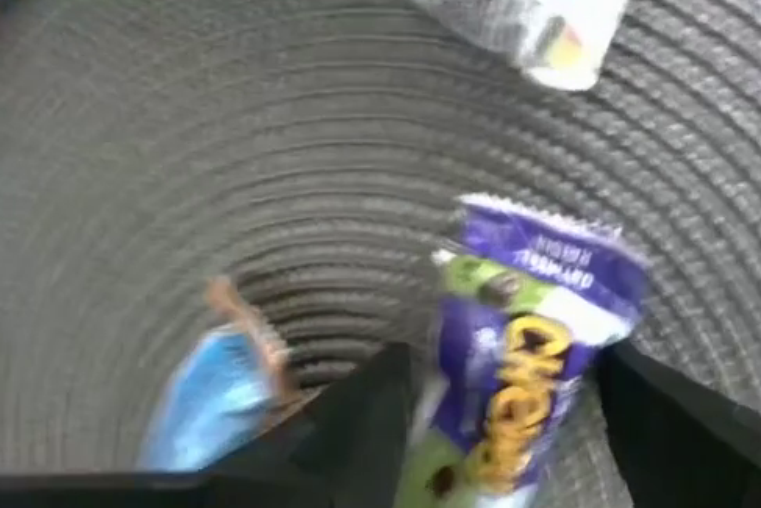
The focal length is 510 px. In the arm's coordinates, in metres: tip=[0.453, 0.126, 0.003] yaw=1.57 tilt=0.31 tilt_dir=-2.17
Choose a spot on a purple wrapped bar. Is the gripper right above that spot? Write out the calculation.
Purple wrapped bar: at (521, 368)
Where the gripper would land: (505, 362)
Offset right in the picture ≈ 0.005 m
Offset up in the picture ≈ 0.005 m
Picture right, in the arm's axes = (cos(yaw), sin(yaw)) = (cos(1.57), sin(1.57)) = (0.001, 1.000)
Picture up, in the arm's axes = (-sin(yaw), cos(yaw)) = (-1.000, 0.001)
Move = offset right * picture right + offset up * picture up = 0.005 * (0.001, 1.000) + 0.005 * (-1.000, 0.001) = (-0.005, 0.005) m
Goal = tip + move = (0.453, 0.126) + (-0.005, 0.005) = (0.448, 0.131) m
Distance to move = sqrt((-0.005)^2 + 0.005^2) = 0.007 m
Lined up (within 0.02 m)? 0.007 < 0.02, so yes
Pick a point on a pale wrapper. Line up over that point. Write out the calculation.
Pale wrapper: at (536, 28)
Where the gripper would land: (505, 362)
Offset right in the picture ≈ 0.005 m
Offset up in the picture ≈ 0.066 m
Picture right, in the arm's axes = (cos(yaw), sin(yaw)) = (cos(1.57), sin(1.57)) = (0.001, 1.000)
Picture up, in the arm's axes = (-sin(yaw), cos(yaw)) = (-1.000, 0.001)
Move = offset right * picture right + offset up * picture up = 0.005 * (0.001, 1.000) + 0.066 * (-1.000, 0.001) = (-0.066, 0.005) m
Goal = tip + move = (0.453, 0.126) + (-0.066, 0.005) = (0.387, 0.131) m
Distance to move = sqrt((-0.066)^2 + 0.005^2) = 0.066 m
Lined up before the move (within 0.02 m)? 0.066 >= 0.02, so no
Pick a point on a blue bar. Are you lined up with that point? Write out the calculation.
Blue bar: at (208, 402)
Where the gripper would land: (505, 362)
Offset right in the picture ≈ -0.062 m
Offset up in the picture ≈ -0.009 m
Picture right, in the arm's axes = (cos(yaw), sin(yaw)) = (cos(1.57), sin(1.57)) = (0.001, 1.000)
Picture up, in the arm's axes = (-sin(yaw), cos(yaw)) = (-1.000, 0.001)
Move = offset right * picture right + offset up * picture up = -0.062 * (0.001, 1.000) + (-0.009) * (-1.000, 0.001) = (0.009, -0.062) m
Goal = tip + move = (0.453, 0.126) + (0.009, -0.062) = (0.462, 0.064) m
Distance to move = sqrt(0.009^2 + (-0.062)^2) = 0.063 m
Lined up (within 0.02 m)? 0.063 >= 0.02, so no
